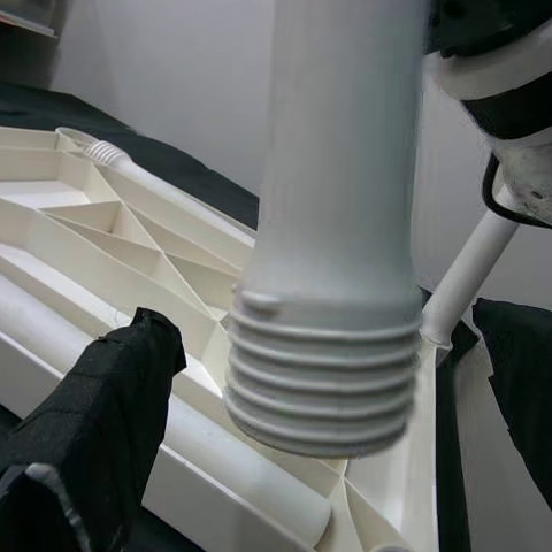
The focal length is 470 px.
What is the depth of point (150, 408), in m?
0.09
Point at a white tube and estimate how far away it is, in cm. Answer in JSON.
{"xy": [491, 236], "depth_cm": 54.8}
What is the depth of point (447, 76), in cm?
16.1
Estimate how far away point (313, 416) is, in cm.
9.1
